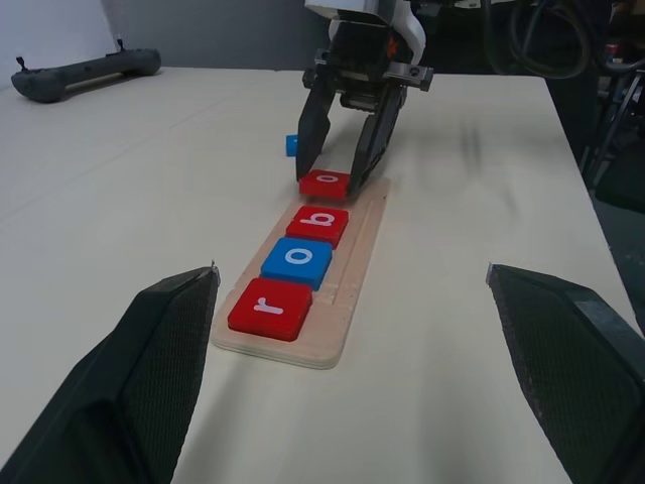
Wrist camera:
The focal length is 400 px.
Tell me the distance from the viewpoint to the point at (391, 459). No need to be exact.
Approx. 6 in.
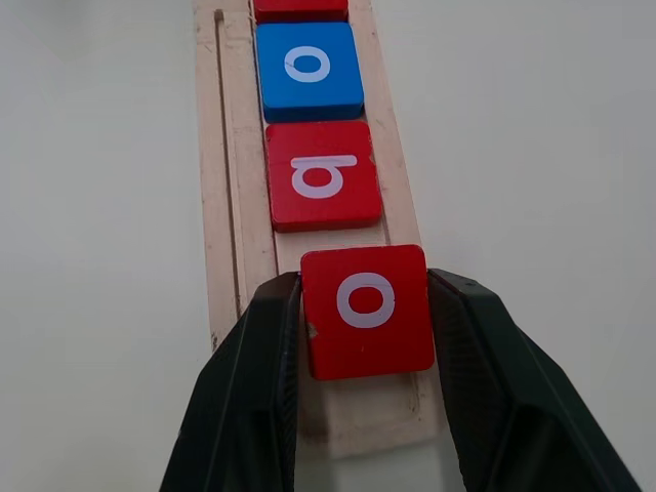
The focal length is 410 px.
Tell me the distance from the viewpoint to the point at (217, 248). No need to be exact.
Approx. 4 in.
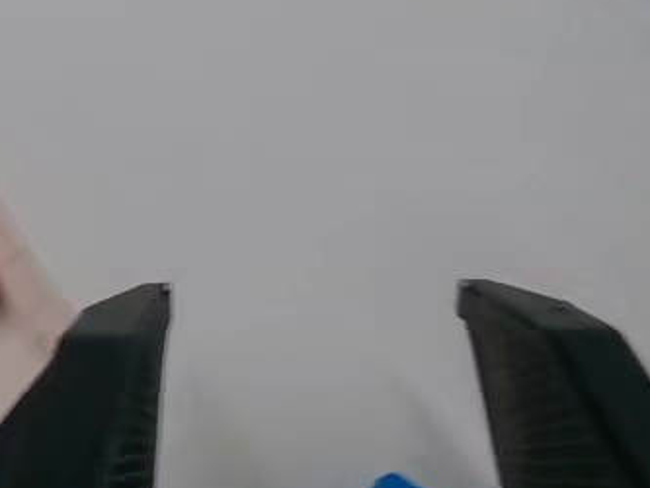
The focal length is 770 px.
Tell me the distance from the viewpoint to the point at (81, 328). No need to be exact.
Approx. 3 in.
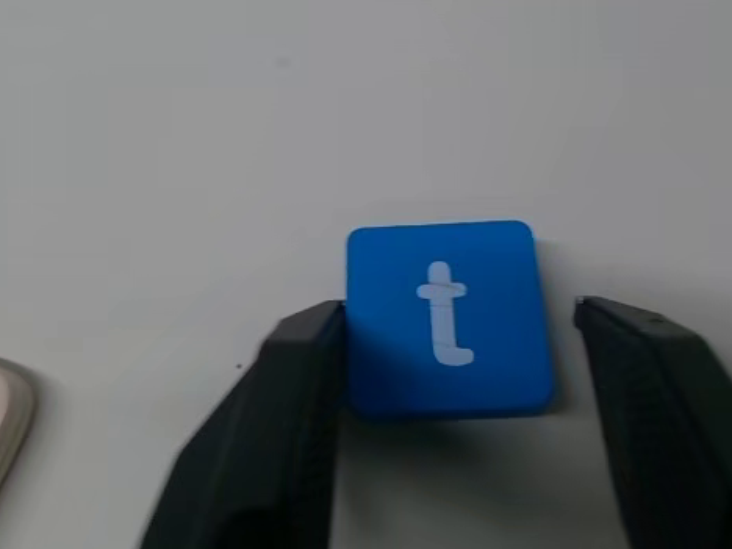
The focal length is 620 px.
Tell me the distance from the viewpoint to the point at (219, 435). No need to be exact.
Approx. 3 in.
